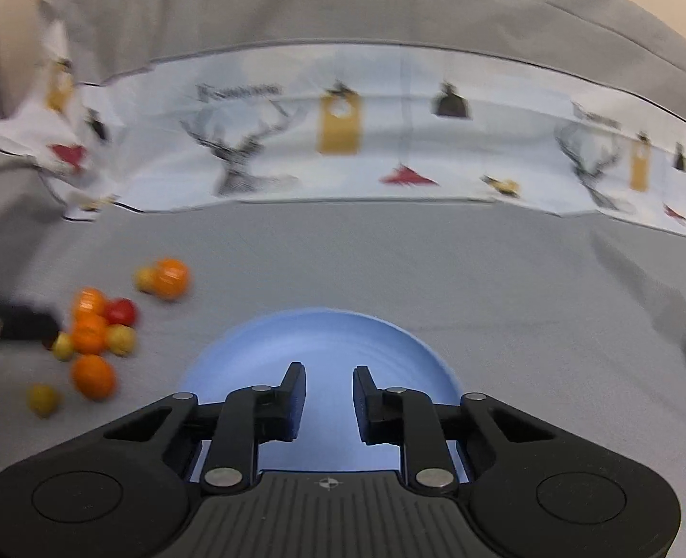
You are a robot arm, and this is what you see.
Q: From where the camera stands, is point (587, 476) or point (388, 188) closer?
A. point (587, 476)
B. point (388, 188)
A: A
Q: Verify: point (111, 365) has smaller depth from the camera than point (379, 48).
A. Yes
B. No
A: A
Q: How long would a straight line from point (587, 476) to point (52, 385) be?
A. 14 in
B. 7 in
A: A
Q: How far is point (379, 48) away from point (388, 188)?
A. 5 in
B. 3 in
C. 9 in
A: C
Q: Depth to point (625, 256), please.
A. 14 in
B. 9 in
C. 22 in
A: A
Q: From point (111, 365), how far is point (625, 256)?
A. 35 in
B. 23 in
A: B
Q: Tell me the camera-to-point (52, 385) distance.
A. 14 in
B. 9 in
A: B
